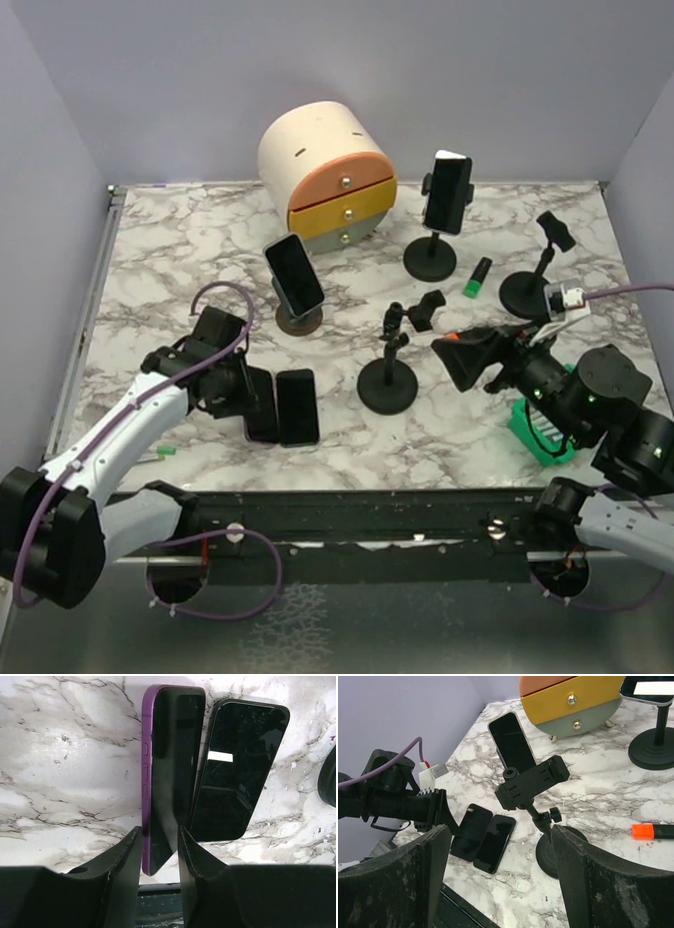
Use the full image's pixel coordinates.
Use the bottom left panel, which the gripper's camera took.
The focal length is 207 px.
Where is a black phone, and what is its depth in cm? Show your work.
Location: (239, 771)
Opposite edges: (222, 840), (254, 702)
Span in the image = sqrt((254 - 222)^2 + (840 - 702)^2) = 142 px
Real span: about 14.5 cm
Distance = focal length * real span / span in the image = 207 * 14.5 / 142 = 21.1 cm
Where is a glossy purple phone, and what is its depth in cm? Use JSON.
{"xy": [168, 754], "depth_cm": 15.0}
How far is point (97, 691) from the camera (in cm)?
14.3
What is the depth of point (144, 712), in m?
0.13
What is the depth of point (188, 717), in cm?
15.1
